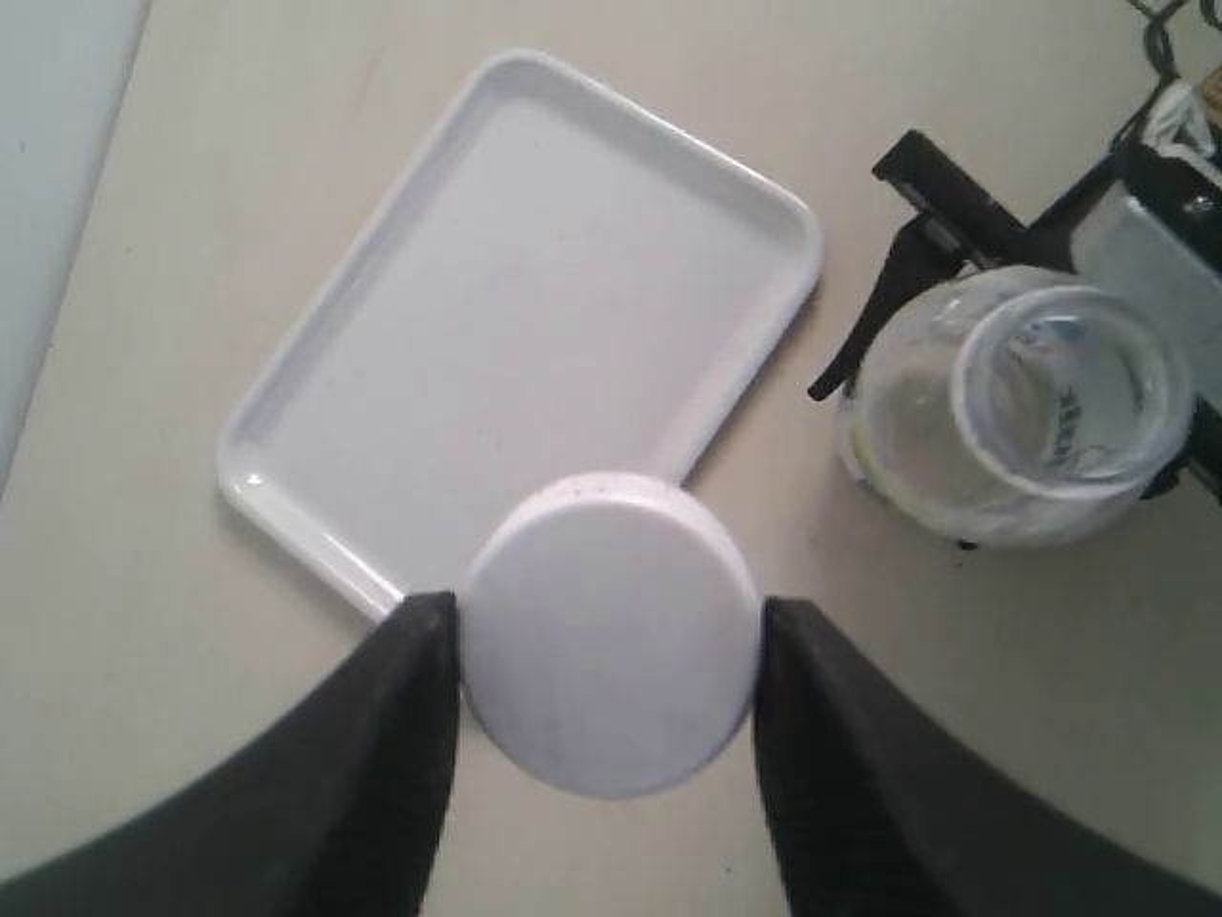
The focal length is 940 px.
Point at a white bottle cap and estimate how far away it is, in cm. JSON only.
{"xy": [611, 635], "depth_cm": 10.9}
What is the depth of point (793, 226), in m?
0.403
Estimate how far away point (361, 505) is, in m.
0.425
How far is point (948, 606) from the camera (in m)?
0.370
